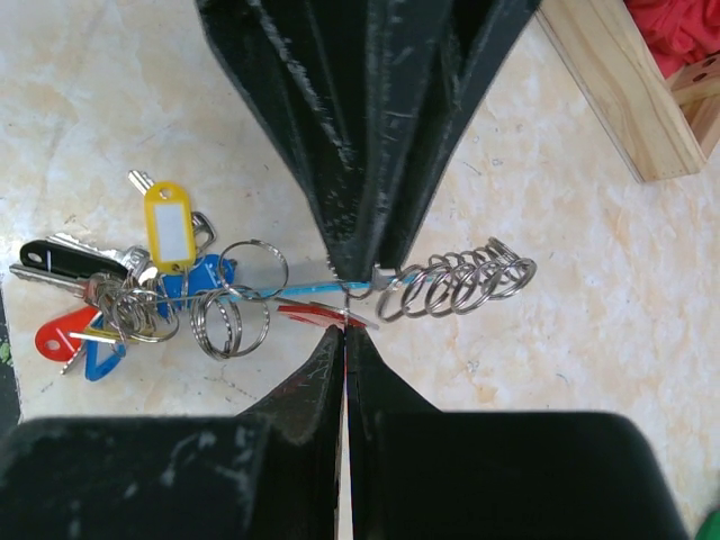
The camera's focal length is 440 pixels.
What's the z-distance of point 385,268 from the camera? -> 13.4 centimetres.
Which is farther out, point 639,179 or point 190,170? -> Point 639,179.
Which one is closer to the lens, point 716,330 or point 360,152, in this image? -> Point 360,152.
For point 540,246 and point 459,118, which is farther from the camera? -> Point 540,246.
What is the true 3D distance from point 459,118 to point 360,152? -> 2.5 centimetres.
